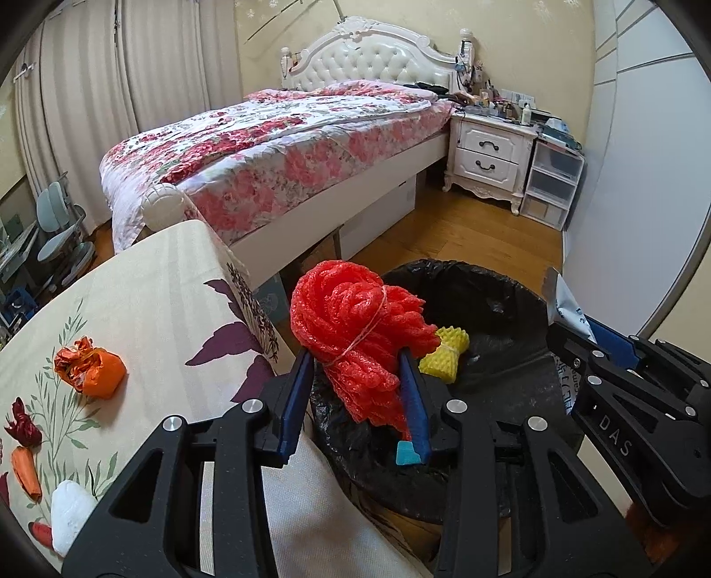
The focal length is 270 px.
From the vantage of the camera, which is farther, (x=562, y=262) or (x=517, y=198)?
(x=517, y=198)

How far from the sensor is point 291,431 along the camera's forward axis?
73mm

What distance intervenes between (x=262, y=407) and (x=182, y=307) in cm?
15.7

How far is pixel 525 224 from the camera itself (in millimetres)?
1416

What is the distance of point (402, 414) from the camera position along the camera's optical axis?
0.11m

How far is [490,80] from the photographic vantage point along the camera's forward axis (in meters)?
1.34

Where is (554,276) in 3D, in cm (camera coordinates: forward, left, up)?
(13.3, -11.8, 0.7)

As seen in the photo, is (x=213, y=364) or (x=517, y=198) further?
(x=517, y=198)

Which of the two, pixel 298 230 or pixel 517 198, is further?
pixel 517 198

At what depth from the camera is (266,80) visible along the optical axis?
2334 mm

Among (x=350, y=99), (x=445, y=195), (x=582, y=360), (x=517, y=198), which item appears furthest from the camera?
(x=445, y=195)

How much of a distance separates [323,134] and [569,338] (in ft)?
2.62

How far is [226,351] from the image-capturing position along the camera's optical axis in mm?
159

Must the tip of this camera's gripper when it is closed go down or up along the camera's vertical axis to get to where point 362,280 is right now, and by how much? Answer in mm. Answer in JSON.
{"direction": "up", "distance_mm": 38}

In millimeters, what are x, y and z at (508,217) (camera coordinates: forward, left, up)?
(1468, -932, 431)

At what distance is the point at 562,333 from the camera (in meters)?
0.12

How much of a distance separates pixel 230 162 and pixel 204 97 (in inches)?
102.44

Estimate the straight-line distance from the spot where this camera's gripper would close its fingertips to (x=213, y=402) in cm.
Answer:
8.7

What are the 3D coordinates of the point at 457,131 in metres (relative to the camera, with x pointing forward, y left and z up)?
(1.383, -0.611, 0.936)

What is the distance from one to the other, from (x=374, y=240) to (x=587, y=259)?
967mm

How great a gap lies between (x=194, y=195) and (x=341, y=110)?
649 mm

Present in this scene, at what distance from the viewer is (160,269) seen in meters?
0.22

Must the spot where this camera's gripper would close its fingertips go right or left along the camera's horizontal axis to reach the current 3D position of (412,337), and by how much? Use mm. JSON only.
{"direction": "right", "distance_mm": 23}

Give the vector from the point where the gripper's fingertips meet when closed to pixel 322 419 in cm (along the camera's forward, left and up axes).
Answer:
(5.5, 2.5, -6.2)

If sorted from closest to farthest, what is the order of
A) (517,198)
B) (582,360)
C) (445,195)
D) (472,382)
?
(582,360), (472,382), (517,198), (445,195)

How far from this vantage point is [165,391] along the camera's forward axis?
13.2 cm

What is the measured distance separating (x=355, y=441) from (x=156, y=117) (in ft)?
9.89
